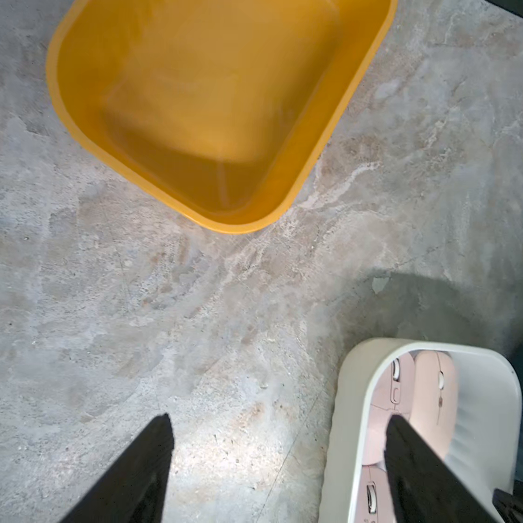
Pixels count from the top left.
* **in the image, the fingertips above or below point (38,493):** above
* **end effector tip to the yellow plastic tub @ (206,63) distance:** 264 millimetres
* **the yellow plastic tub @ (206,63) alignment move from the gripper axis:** left 59 millimetres, up 99 millimetres
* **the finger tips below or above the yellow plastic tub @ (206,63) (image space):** below
